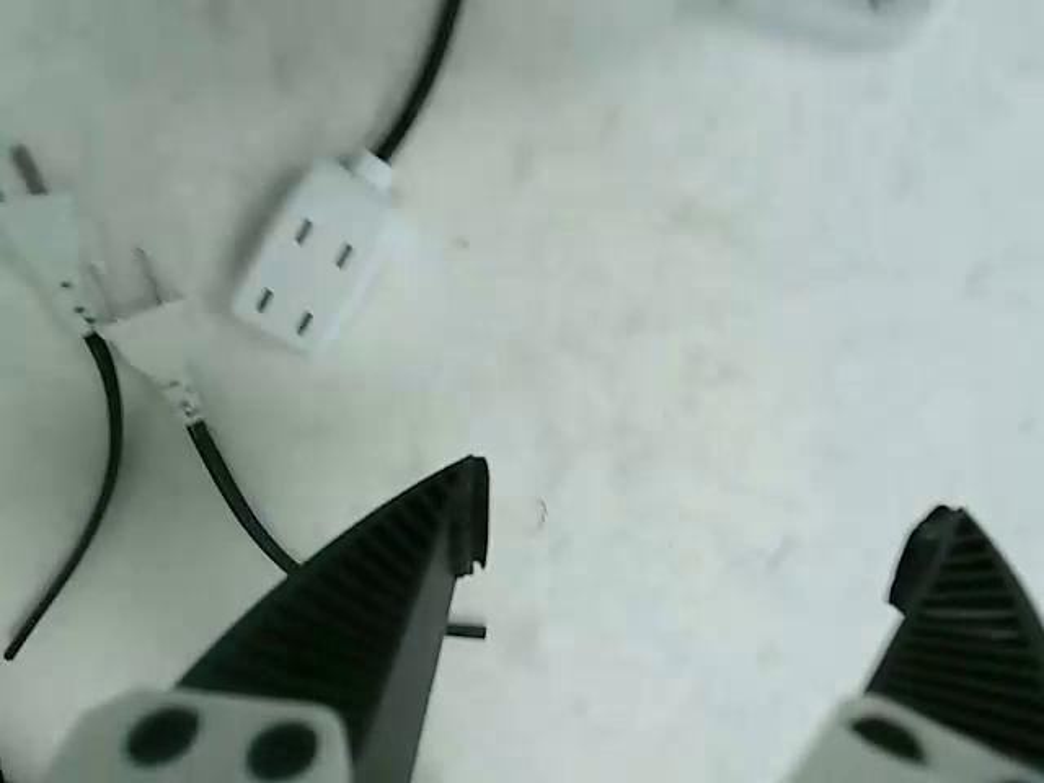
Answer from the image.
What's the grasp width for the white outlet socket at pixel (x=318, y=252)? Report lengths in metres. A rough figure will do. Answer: 0.03 m
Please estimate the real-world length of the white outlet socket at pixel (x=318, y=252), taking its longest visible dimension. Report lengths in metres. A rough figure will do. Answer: 0.06 m
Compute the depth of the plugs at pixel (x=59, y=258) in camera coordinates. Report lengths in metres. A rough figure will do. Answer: 0.22 m
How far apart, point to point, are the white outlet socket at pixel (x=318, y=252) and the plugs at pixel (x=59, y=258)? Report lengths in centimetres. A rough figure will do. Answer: 8 cm
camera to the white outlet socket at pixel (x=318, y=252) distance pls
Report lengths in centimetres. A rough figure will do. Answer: 22 cm
